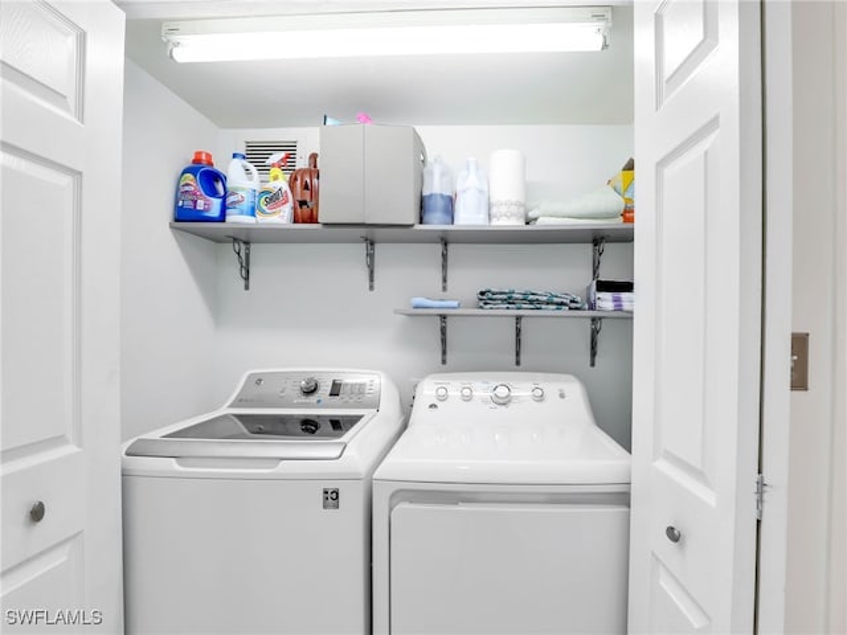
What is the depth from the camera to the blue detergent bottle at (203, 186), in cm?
199.7
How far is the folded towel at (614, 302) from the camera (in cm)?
195.8
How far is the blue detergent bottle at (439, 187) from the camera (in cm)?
200.2
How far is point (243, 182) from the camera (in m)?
2.004
